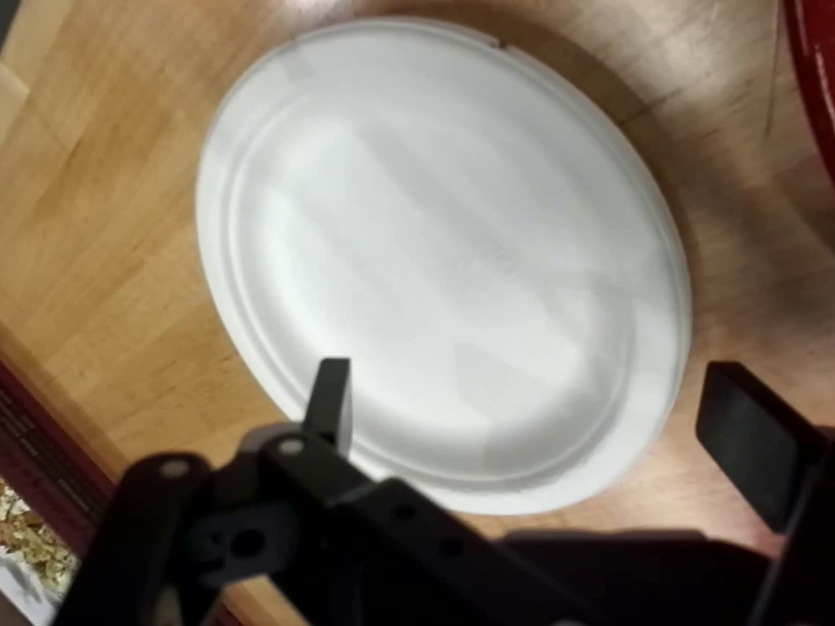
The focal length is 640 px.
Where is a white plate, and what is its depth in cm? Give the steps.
Pixel: (437, 229)
Endpoints: (221, 106), (667, 415)
Apparent span = √((667 - 221)² + (415 - 106)²) = 543 px
Actual span ≈ 14.4 cm
Depth = focal length · actual span / apparent span = 640 · 14.4 / 543 = 17.0 cm
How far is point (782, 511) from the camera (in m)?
0.129
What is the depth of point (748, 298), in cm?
15.3
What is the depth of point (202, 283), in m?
0.254
